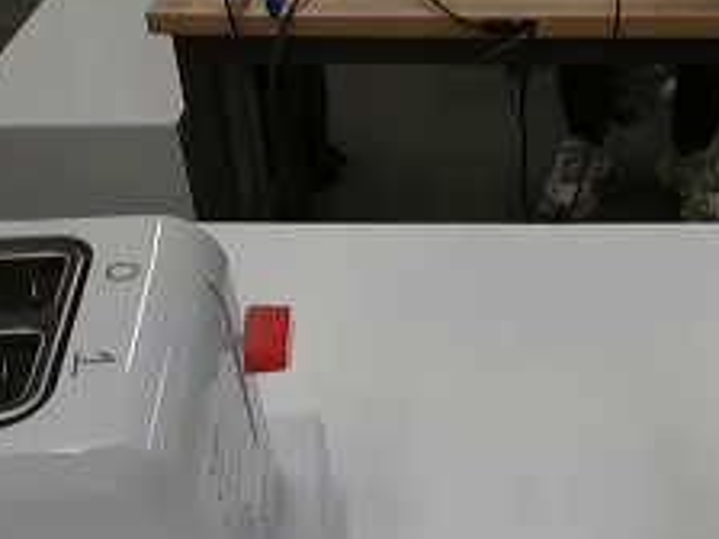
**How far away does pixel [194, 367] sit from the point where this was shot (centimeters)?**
About 37.3 centimeters from the camera.

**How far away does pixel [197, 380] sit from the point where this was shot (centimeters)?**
About 37.1 centimeters from the camera.

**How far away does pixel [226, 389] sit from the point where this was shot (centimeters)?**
About 40.2 centimeters from the camera.

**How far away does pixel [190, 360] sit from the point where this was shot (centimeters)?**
About 37.3 centimeters from the camera.

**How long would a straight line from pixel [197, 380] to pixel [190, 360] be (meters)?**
I get 0.008 meters.

